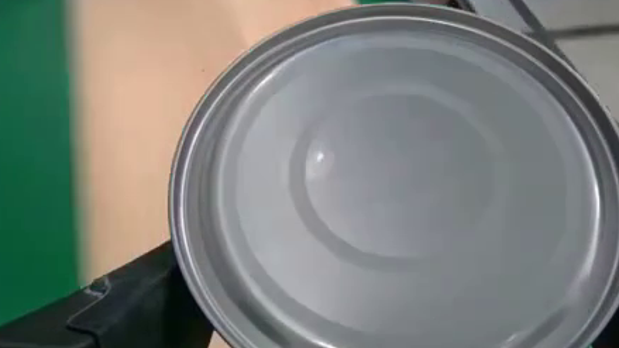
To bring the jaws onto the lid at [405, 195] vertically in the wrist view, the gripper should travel 21 mm up.
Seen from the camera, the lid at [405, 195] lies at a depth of 85 mm.
